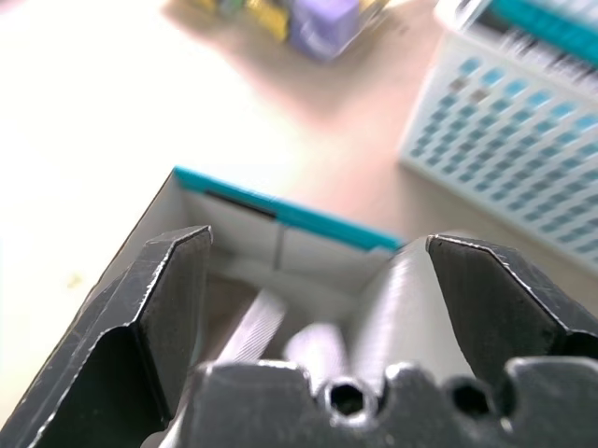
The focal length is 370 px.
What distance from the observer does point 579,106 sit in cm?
20.1

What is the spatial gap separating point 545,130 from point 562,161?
2.6 cm

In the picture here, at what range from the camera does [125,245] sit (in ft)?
0.57

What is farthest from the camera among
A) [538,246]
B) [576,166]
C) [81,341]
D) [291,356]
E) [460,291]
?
[538,246]

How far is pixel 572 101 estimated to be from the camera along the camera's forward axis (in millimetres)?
201

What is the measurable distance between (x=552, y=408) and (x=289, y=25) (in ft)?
1.25

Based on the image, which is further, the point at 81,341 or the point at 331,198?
the point at 331,198

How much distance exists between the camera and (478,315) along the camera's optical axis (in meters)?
0.08

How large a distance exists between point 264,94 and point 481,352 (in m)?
0.32

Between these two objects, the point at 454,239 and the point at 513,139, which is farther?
the point at 513,139

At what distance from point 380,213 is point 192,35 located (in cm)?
27.2

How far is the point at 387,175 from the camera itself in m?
0.32

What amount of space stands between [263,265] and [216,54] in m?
0.24

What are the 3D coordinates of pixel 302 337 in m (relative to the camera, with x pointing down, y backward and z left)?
(0.057, -0.183, -0.003)

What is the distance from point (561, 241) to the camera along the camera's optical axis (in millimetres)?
273

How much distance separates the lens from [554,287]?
0.07 meters

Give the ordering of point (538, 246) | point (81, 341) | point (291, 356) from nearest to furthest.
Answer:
point (81, 341), point (291, 356), point (538, 246)

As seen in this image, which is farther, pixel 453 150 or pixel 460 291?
pixel 453 150

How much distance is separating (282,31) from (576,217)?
299mm

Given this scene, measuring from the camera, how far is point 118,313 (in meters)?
0.06

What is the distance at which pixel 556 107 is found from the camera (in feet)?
0.68

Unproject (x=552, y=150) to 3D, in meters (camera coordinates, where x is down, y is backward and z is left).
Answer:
(-0.045, -0.229, -0.160)

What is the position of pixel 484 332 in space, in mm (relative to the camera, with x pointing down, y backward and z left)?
(23, -77, -40)
